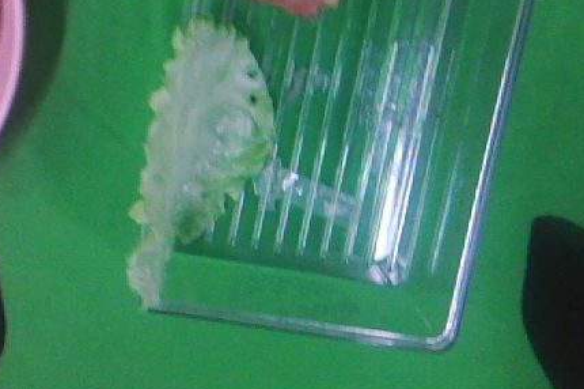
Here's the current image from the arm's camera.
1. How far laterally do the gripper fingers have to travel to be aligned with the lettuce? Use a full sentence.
The lateral shift required before the jaws line up with the lettuce is 1.4 centimetres to the left.
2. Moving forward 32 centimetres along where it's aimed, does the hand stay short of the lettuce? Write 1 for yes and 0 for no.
0
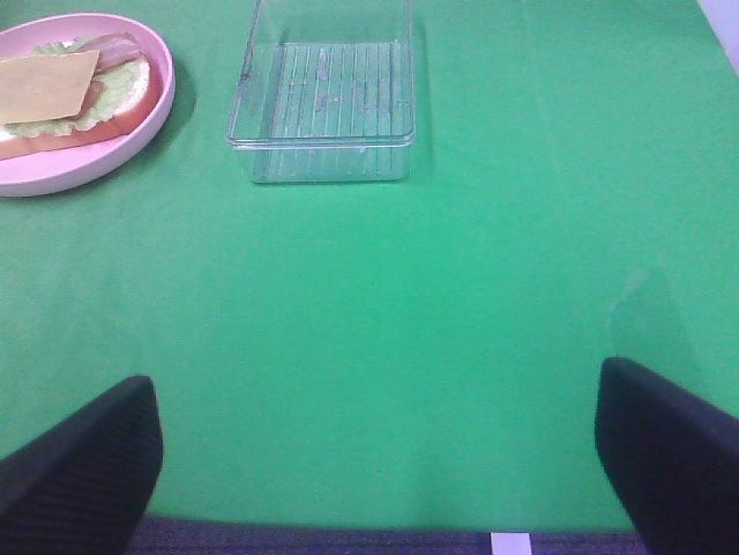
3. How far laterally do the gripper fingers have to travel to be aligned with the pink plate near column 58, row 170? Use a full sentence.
The lateral shift required before the jaws line up with the pink plate is 23.3 centimetres to the left.
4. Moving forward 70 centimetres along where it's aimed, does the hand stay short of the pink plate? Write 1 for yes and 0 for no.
0
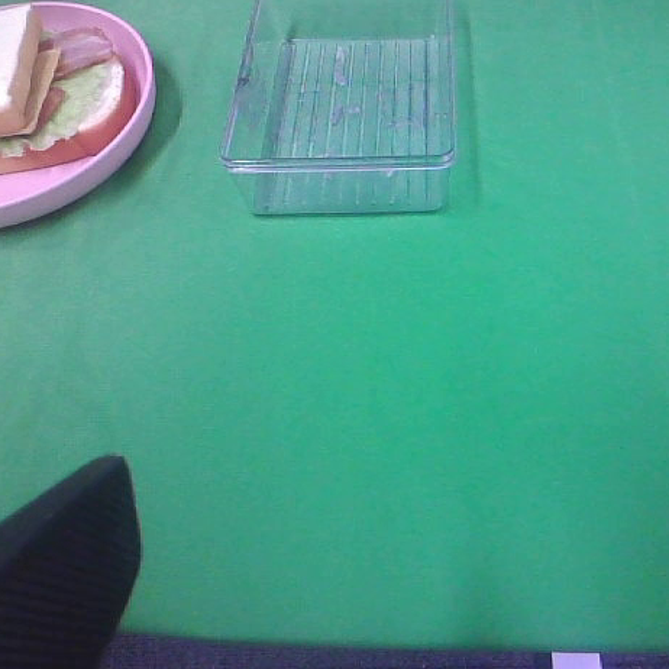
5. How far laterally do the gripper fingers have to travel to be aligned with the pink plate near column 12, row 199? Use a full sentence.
The lateral shift required before the jaws line up with the pink plate is 21.3 centimetres to the left.
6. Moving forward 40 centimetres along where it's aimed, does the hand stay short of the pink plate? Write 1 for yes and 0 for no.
0
